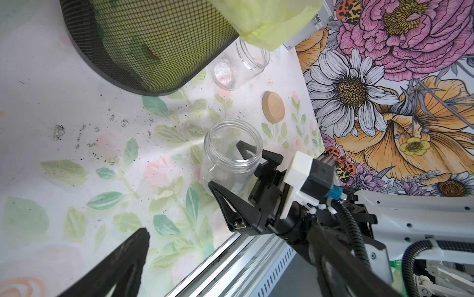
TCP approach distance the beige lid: 40.2 cm.
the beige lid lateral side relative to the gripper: Right.
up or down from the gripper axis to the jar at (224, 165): Down.
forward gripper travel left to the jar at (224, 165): 12.9 cm.
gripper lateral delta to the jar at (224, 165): 1.0 cm left.
